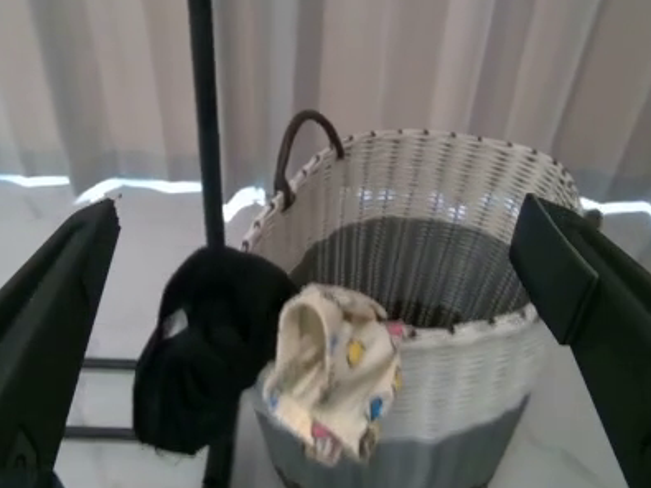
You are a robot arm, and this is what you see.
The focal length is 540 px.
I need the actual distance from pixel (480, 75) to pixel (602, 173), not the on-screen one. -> 0.49 meters
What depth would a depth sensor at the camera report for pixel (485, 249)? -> 0.84 meters
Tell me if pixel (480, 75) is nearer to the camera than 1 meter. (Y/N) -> N
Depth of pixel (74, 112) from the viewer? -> 1.36 meters
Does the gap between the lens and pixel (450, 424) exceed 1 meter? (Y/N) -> N
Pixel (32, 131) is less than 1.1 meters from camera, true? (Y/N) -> N
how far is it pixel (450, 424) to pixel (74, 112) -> 1.27 meters
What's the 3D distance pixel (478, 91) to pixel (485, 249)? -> 0.68 meters
